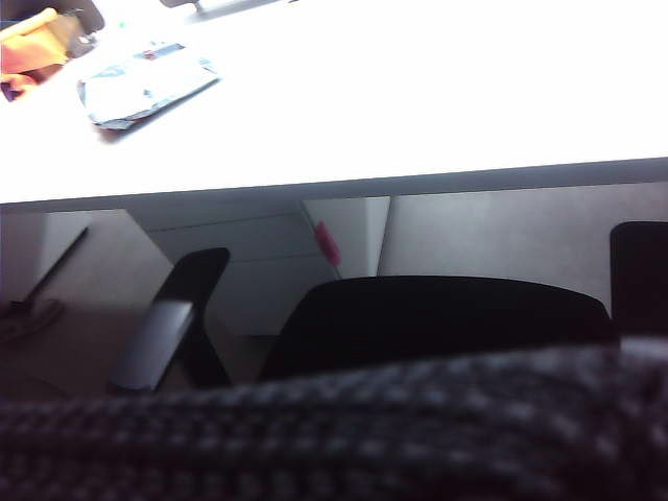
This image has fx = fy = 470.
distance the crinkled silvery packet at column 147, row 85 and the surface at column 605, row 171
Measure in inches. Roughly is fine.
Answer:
Somewhere around 28 in.
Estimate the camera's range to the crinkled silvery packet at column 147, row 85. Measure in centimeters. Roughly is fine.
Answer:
The depth is 81 cm.
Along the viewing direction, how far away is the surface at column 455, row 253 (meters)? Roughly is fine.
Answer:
The depth is 1.35 m.
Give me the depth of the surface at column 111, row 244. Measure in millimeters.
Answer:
Depth: 2275 mm.
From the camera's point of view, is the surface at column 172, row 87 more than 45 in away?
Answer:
no
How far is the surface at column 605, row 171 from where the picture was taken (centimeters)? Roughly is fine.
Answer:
38 cm.
